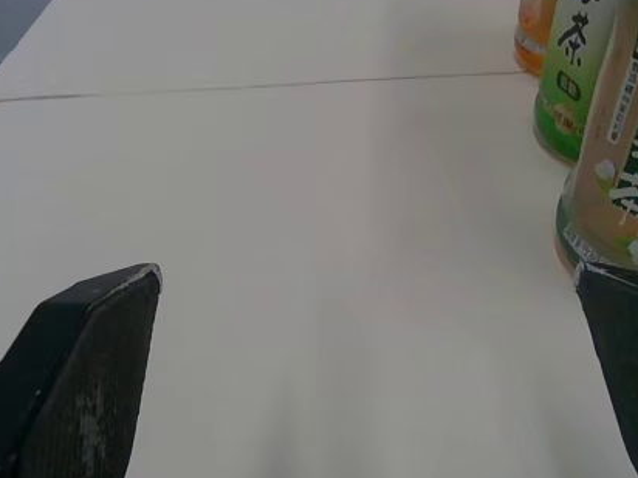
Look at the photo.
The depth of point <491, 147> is 266 mm.
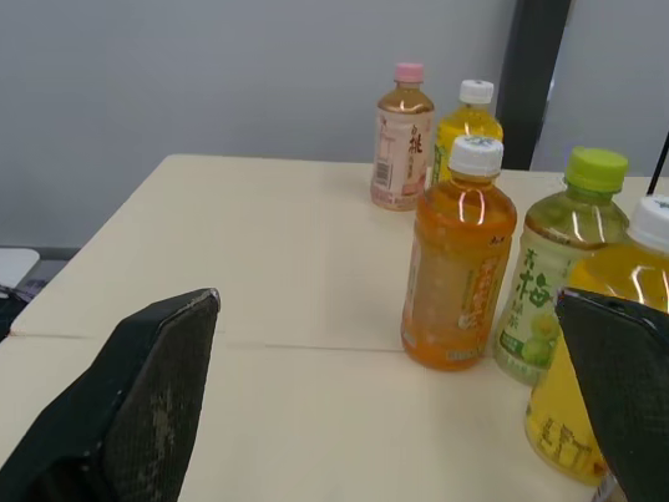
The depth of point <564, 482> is 261 mm.
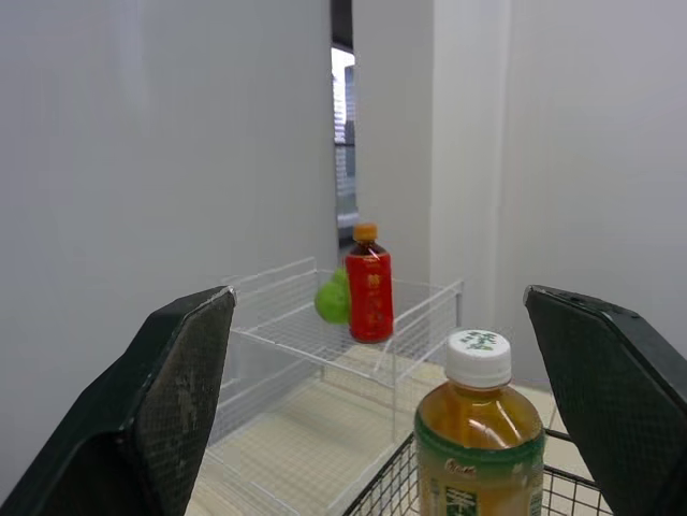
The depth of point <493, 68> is 950 mm.
